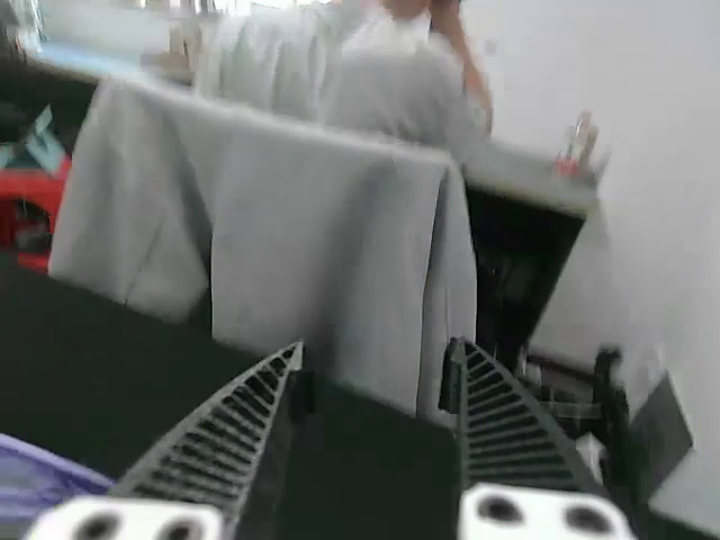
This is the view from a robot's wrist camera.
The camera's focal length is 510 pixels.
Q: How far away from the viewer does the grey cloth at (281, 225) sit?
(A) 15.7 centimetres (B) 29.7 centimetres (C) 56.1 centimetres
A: C
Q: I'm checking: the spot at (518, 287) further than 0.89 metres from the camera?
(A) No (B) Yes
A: B
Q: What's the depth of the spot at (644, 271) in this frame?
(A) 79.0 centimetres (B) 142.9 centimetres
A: B
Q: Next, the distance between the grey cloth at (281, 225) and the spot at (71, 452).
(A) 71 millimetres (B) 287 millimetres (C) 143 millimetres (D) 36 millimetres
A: B
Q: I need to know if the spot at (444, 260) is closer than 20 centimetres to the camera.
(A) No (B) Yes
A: A
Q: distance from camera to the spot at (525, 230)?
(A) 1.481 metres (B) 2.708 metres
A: A
